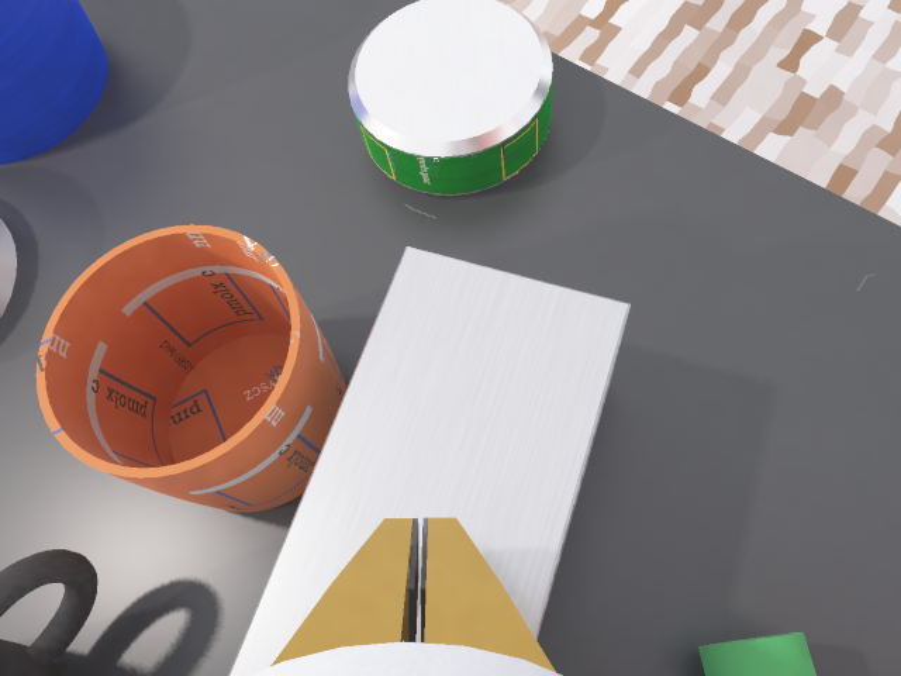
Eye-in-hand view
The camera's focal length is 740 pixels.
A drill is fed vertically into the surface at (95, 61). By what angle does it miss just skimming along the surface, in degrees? 6 deg.
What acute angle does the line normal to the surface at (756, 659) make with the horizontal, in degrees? 77 deg.
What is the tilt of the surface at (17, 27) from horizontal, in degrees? 89 deg.
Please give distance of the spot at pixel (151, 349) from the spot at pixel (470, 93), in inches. 6.2 in.
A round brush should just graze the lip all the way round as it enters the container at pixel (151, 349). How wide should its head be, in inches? 3.0 in.
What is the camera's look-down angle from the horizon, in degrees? 66 deg.
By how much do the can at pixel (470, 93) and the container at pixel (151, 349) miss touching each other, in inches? 3.0 in.
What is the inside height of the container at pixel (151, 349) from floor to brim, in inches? 2.9 in.
